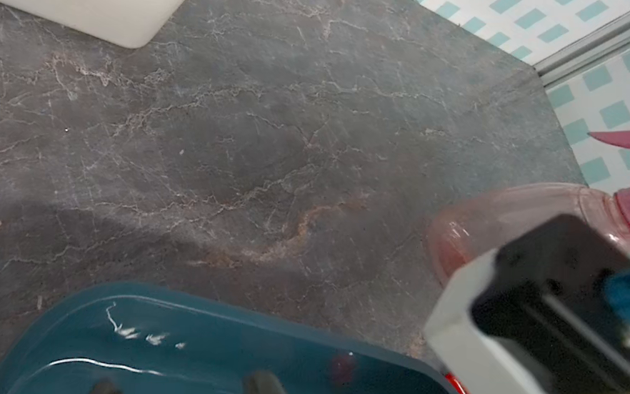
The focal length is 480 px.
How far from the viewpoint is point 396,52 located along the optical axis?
0.530 metres

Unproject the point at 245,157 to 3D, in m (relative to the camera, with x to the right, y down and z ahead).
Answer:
(-0.048, -0.025, 0.321)

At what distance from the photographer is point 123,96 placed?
0.874 feet

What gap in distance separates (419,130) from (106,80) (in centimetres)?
32.0

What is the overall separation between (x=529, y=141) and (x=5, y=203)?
2.013 feet

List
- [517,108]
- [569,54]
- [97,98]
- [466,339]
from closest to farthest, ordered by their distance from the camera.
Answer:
[466,339]
[97,98]
[517,108]
[569,54]

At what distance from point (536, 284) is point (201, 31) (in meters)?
0.269

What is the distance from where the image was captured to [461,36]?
26.31 inches

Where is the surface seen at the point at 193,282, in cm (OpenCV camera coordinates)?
(-6.7, 4.4, 26.1)

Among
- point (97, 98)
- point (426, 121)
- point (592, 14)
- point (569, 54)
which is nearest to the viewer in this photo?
point (97, 98)

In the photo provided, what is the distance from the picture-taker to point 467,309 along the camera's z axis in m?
0.153

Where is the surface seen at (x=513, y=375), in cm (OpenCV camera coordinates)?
(4.6, 4.1, 14.7)

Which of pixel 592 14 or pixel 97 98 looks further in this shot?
pixel 592 14

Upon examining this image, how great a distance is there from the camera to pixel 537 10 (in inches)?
29.09

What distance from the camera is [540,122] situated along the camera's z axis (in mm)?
722

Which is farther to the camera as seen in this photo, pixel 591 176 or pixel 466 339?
pixel 591 176

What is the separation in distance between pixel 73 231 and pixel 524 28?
28.37 inches

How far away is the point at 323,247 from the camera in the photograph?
0.345m

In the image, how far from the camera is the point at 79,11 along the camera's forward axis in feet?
0.780

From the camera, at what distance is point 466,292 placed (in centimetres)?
16.3

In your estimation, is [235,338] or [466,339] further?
[235,338]

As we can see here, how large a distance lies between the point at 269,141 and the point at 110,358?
18.2 centimetres

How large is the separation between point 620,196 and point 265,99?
0.229 m
